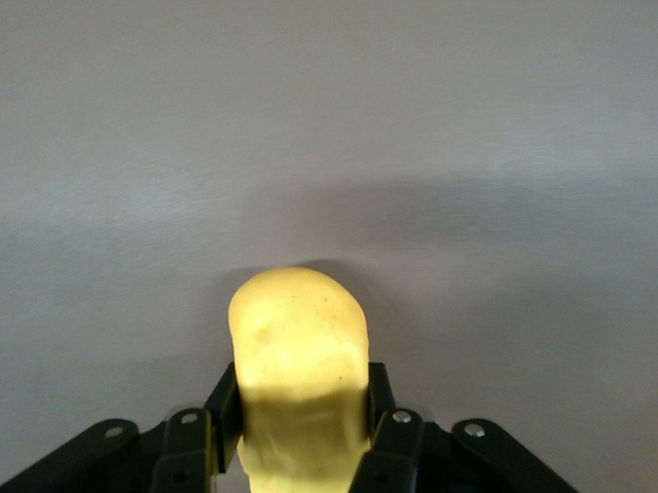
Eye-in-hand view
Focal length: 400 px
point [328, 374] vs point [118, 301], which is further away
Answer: It's point [118, 301].
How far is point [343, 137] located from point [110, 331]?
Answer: Close to 13.2 centimetres.
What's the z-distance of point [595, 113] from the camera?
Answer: That's 17.1 centimetres.
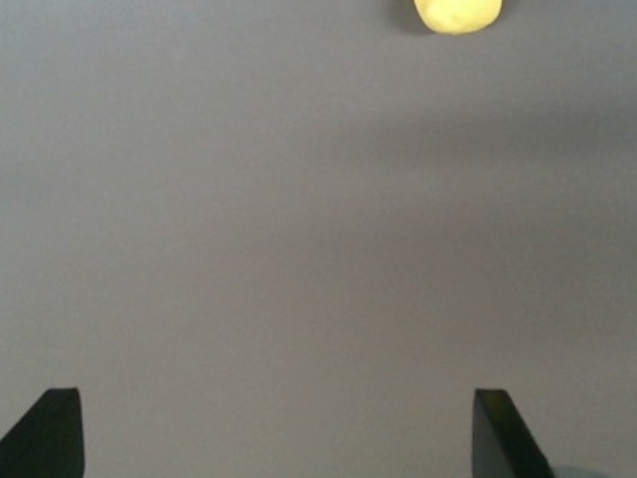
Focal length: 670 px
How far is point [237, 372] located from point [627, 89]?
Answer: Close to 36.1 centimetres.
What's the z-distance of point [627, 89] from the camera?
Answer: That's 44.7 centimetres.
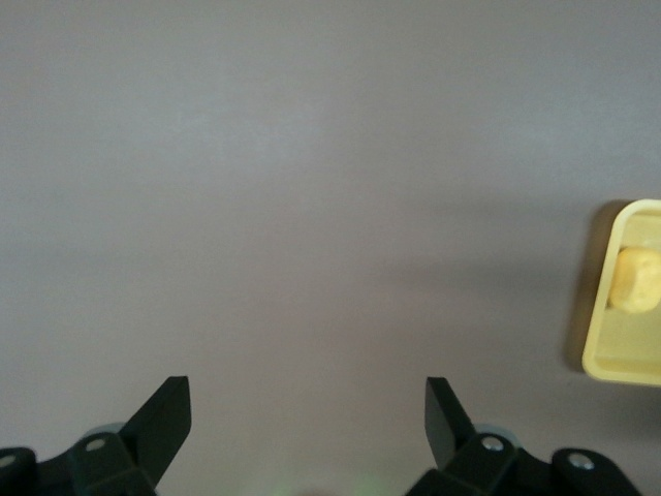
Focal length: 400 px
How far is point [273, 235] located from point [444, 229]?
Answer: Close to 24.3 centimetres.
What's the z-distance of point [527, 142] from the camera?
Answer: That's 52.3 centimetres.
